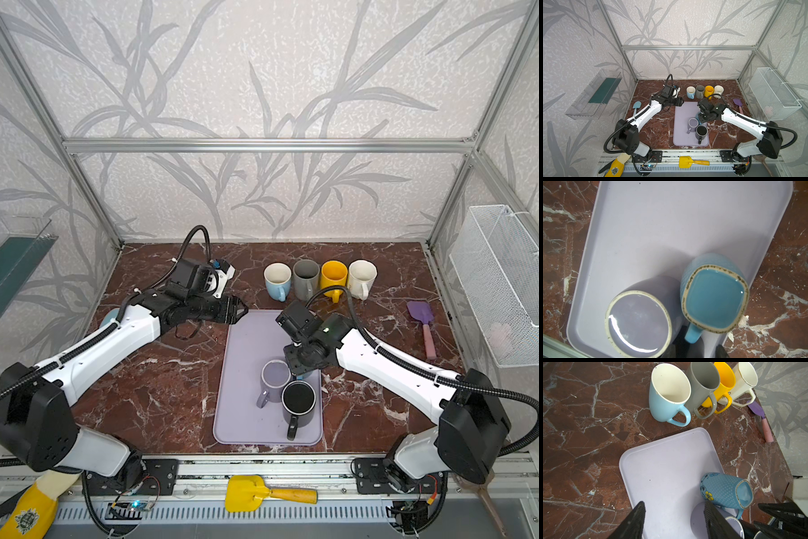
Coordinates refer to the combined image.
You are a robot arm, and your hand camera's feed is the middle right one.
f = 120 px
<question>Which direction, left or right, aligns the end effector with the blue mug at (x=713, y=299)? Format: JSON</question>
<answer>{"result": "right"}</answer>
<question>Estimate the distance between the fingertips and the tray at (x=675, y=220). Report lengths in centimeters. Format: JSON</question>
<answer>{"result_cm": 17.5}</answer>
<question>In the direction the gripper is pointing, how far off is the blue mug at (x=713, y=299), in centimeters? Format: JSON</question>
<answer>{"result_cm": 1.7}</answer>
